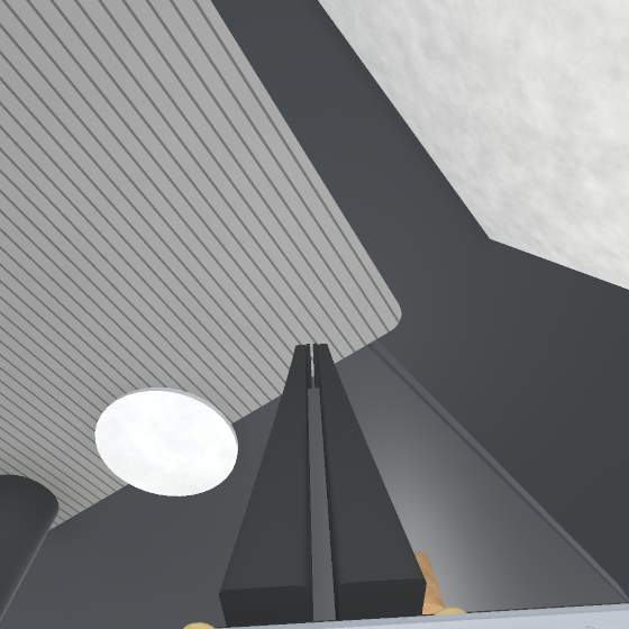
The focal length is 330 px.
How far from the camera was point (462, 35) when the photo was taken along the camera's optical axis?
1.644 feet

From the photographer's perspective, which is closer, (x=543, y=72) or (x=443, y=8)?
(x=543, y=72)

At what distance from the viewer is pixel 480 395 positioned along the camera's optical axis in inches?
53.83

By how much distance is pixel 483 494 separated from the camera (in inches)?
11.01

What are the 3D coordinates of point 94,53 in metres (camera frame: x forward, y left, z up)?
(0.154, 0.103, 0.122)

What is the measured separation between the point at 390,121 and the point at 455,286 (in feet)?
1.912

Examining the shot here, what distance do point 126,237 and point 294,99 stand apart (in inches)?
37.14

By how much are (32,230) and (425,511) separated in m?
0.351

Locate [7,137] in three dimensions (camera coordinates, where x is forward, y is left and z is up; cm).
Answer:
(16.7, 15.6, 9.0)

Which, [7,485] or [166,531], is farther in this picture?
[166,531]

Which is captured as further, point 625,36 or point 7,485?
point 625,36

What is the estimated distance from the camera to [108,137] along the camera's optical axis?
0.551 feet

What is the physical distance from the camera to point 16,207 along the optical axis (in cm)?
18.0

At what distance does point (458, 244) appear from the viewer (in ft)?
3.654

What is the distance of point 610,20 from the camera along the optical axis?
12.44 inches

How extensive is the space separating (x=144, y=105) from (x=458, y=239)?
1.113 metres

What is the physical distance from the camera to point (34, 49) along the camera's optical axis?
153 millimetres
